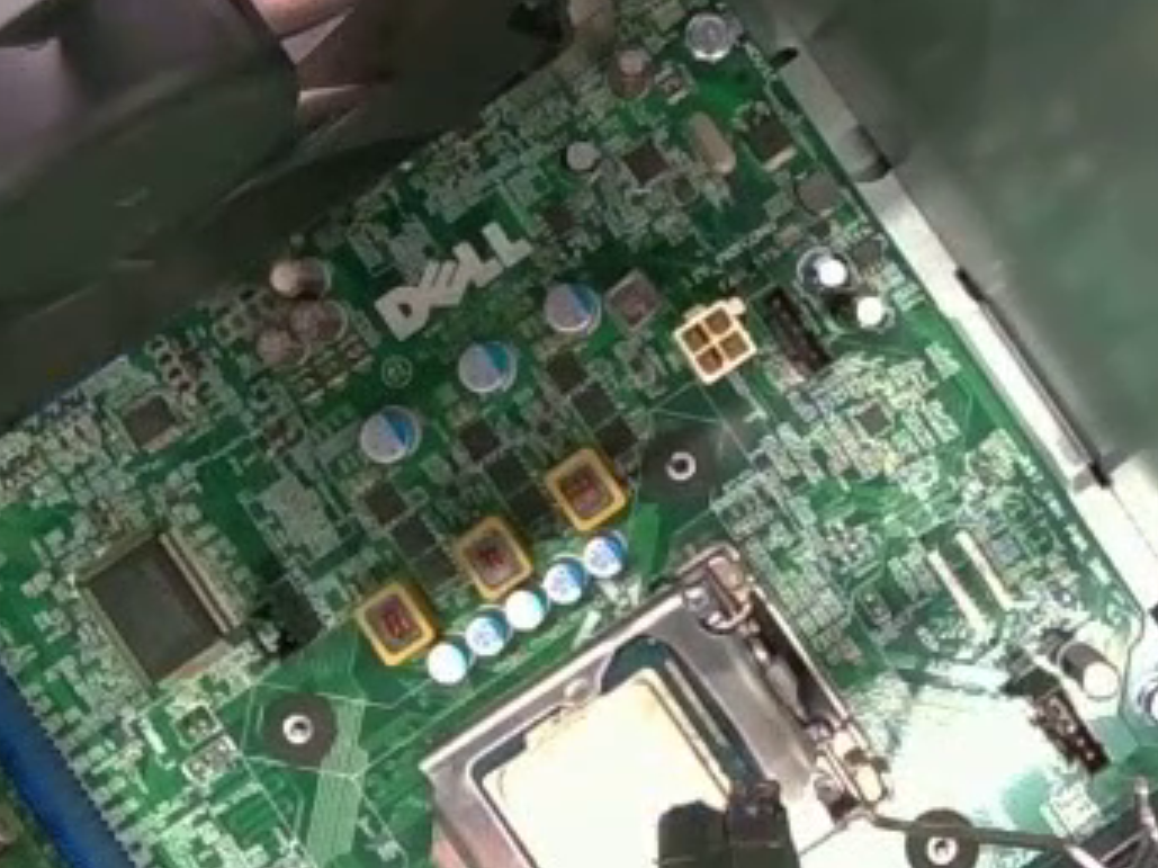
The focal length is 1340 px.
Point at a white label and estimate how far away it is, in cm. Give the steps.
Location: (406, 305)
Edge pixels: (385, 323), (508, 241)
Apparent size = √((508 - 385)² + (323 - 241)²) = 148 px
Actual size ≈ 2.4 cm
Depth = focal length × actual size / apparent size = 1340 × 2.4 / 148 = 21.7 cm
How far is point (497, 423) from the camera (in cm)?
21.9
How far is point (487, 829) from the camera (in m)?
0.213
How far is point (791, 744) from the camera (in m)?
0.213
